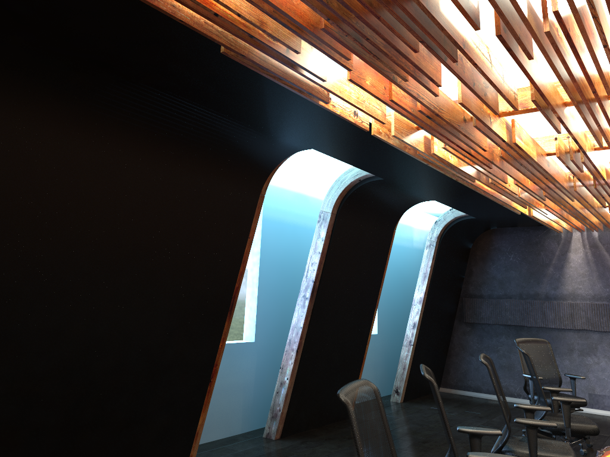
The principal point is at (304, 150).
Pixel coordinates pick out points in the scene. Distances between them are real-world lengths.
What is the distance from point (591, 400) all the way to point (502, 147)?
653 cm

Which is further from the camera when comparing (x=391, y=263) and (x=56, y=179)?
(x=391, y=263)

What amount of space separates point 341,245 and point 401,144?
2.48 metres

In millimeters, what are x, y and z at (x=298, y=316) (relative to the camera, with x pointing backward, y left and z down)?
(-6357, 76, 2023)

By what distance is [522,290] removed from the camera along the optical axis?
9525 mm

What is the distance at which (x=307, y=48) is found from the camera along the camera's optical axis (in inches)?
120

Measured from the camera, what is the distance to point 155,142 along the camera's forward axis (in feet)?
14.0

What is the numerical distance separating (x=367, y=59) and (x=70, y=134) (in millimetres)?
2233

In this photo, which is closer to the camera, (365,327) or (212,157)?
(212,157)

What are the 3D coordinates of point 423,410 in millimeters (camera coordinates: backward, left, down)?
(-8168, -1849, 4071)

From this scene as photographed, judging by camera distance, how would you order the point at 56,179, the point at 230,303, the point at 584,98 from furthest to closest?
the point at 230,303
the point at 56,179
the point at 584,98

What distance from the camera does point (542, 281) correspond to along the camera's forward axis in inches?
369

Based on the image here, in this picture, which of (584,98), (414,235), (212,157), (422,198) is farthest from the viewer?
(414,235)

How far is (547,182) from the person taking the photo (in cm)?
573

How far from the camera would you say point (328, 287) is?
258 inches

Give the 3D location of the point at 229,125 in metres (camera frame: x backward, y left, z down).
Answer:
(-4.47, 0.64, -0.21)

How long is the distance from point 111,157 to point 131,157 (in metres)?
0.17

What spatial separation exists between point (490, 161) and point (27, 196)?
12.5 ft

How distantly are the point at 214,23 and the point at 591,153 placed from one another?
3735mm

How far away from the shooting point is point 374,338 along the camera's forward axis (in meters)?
9.22

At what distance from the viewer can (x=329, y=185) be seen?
28.4 ft

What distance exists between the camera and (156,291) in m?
4.52

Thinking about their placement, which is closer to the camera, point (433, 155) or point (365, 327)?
point (433, 155)
